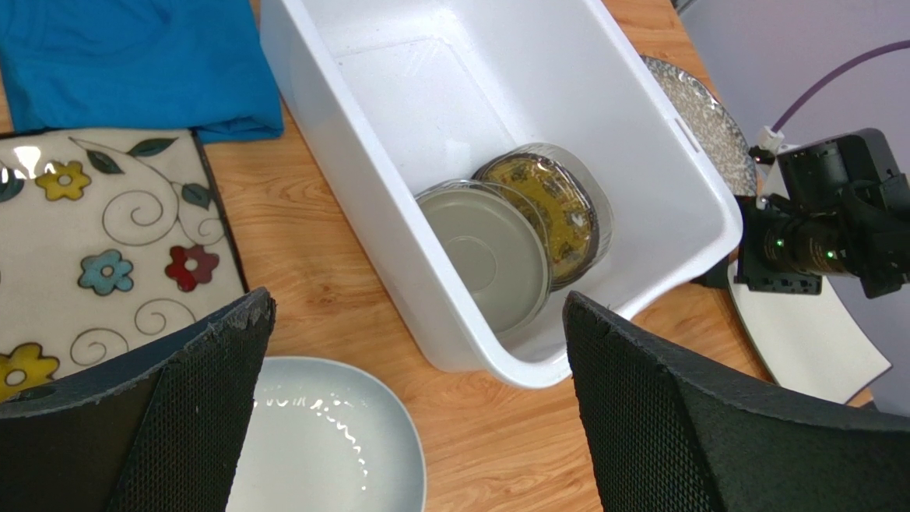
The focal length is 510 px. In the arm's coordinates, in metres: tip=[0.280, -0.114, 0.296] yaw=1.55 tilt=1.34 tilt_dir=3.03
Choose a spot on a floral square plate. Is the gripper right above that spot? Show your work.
Floral square plate: at (78, 256)
Spot straight below the gripper: (286, 410)
Gap right in the image ≈ -0.165 m
Gap up in the image ≈ 0.101 m
Image right, in the arm's axes = (cos(yaw), sin(yaw)) = (cos(1.55), sin(1.55)) = (0.021, 1.000)
Image up, in the arm's axes = (-sin(yaw), cos(yaw)) = (-1.000, 0.021)
Move = gap right × image right + gap up × image up = -0.165 × (0.021, 1.000) + 0.101 × (-1.000, 0.021) = (-0.104, -0.163) m
New position = tip + move = (0.280, -0.114) + (-0.104, -0.163) = (0.176, -0.277) m
Length of the move = √((-0.104)² + (-0.163)²) = 0.193 m
Lined up (within 0.02 m)? 0.193 ≥ 0.02, so no
